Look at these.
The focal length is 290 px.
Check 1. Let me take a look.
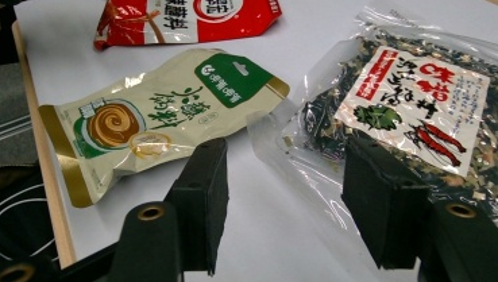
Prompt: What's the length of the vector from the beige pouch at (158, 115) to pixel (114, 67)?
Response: 101 mm

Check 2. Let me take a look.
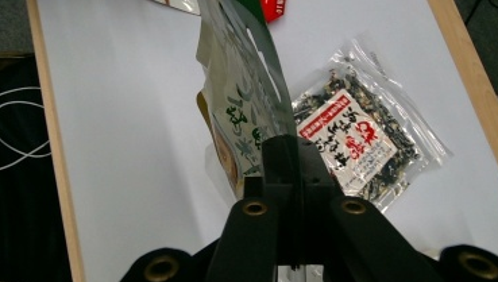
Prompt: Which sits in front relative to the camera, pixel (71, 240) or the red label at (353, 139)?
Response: pixel (71, 240)

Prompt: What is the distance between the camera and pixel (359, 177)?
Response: 323 mm

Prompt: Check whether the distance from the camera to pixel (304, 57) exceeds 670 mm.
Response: no

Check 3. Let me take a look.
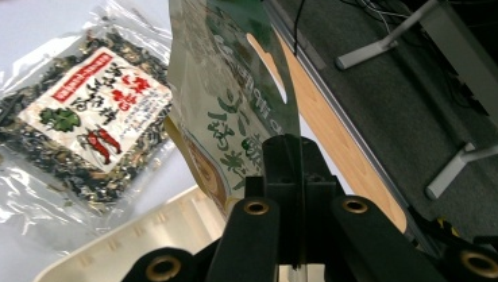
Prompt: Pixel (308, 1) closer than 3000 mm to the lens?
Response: yes

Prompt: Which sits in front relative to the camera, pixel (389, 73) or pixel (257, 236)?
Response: pixel (257, 236)

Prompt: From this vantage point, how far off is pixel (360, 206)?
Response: 70 mm

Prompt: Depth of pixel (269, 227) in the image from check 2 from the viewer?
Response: 63 mm

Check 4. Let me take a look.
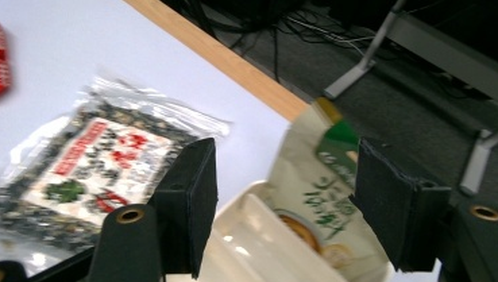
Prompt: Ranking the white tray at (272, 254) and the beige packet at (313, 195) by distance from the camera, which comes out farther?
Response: the white tray

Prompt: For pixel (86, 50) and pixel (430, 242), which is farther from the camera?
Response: pixel (86, 50)

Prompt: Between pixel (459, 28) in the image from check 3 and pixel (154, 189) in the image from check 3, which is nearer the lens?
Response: pixel (154, 189) in the image from check 3

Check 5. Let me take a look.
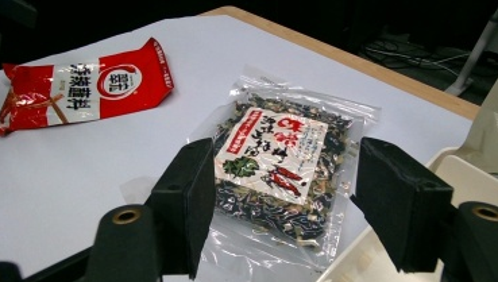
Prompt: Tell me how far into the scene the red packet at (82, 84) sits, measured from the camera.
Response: 427 mm

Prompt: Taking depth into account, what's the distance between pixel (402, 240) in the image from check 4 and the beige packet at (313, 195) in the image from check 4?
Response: 194 mm

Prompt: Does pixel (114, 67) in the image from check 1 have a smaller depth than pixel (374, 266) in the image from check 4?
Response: no

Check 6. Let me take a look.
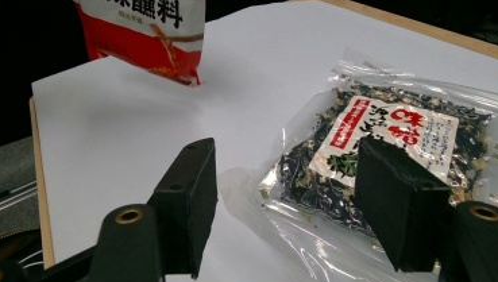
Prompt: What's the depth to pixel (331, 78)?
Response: 342 mm

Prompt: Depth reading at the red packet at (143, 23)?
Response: 297 mm

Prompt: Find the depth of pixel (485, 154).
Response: 231 mm

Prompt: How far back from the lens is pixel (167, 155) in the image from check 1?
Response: 219 mm

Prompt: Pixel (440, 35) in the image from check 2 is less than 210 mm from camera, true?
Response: no

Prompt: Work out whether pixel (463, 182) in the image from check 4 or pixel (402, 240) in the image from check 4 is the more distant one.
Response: pixel (463, 182) in the image from check 4

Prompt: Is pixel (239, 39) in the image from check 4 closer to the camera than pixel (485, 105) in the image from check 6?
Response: no

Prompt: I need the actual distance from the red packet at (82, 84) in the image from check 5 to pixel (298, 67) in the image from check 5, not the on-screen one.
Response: 319 mm

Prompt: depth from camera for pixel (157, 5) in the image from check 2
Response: 345 mm

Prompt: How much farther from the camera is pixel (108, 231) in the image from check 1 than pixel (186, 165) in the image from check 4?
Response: 120 mm

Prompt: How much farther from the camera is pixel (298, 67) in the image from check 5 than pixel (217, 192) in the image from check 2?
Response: 149 mm

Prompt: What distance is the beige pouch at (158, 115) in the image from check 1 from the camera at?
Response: 251 mm

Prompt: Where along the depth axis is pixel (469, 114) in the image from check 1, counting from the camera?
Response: 224 mm

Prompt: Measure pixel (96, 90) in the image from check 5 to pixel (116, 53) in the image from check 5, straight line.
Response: 110 mm

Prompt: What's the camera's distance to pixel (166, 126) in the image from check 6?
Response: 335 mm

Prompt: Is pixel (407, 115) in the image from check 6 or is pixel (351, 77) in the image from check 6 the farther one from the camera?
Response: pixel (351, 77) in the image from check 6

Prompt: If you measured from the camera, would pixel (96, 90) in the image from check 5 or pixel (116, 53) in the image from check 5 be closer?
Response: pixel (96, 90) in the image from check 5

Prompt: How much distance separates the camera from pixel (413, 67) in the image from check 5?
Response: 1716 mm

